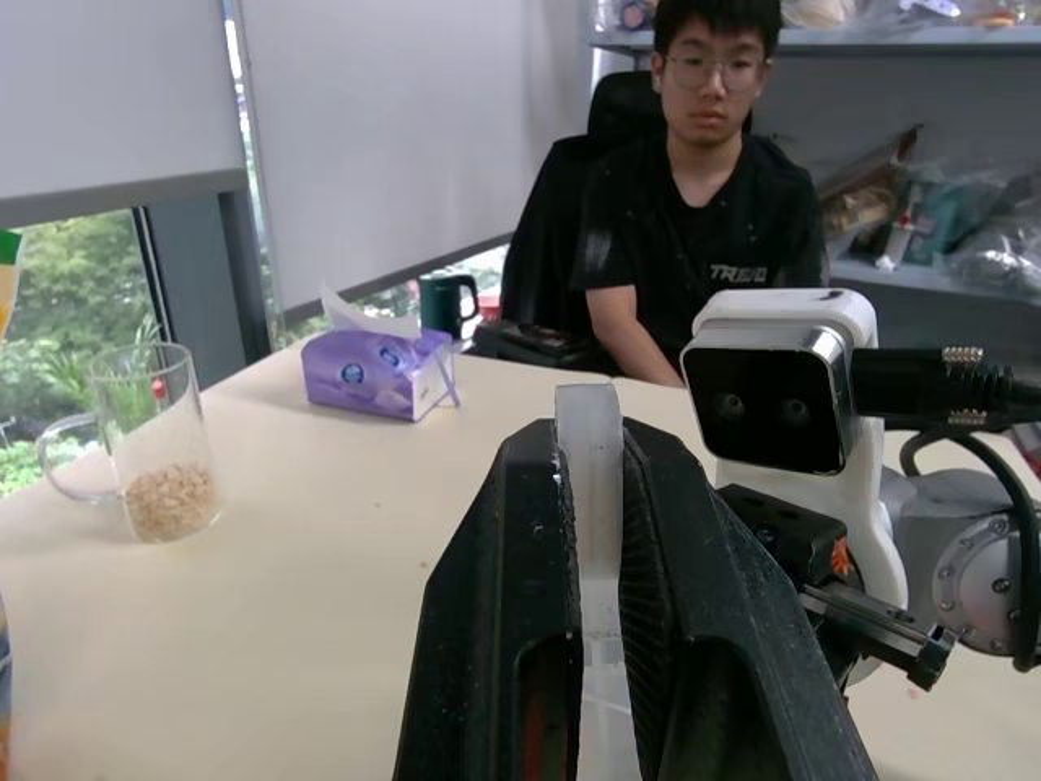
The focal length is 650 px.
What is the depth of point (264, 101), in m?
0.947
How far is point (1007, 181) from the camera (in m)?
1.294
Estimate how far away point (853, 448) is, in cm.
17.2
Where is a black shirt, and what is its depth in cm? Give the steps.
Pixel: (757, 236)
Edge pixels: (591, 289), (804, 170)
Apparent size = sqrt((804 - 591)**2 + (289 - 170)**2) = 244 px
True size ~ 39.7 cm
Depth = focal length * true size / apparent size = 650 * 39.7 / 244 = 105.8 cm
